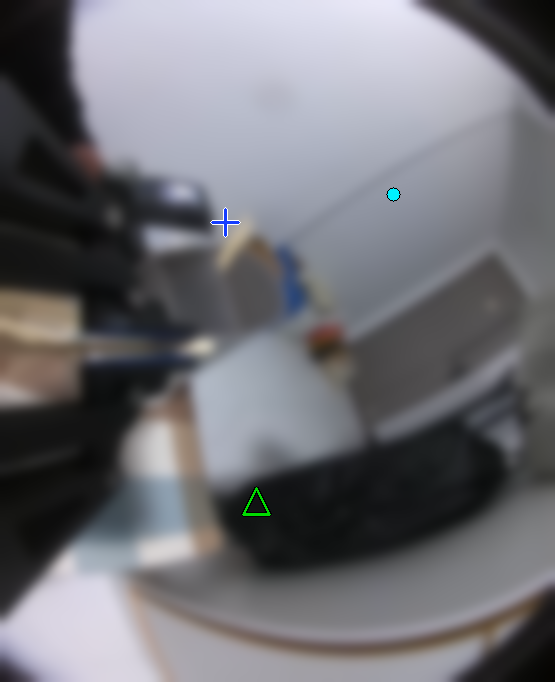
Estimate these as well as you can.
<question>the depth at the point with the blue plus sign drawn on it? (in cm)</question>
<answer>115.5</answer>
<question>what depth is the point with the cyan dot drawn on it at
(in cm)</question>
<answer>115.9</answer>
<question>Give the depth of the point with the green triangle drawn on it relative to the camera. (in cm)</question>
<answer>36.6</answer>
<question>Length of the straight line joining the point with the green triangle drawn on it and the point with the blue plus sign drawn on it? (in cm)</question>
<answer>117.0</answer>
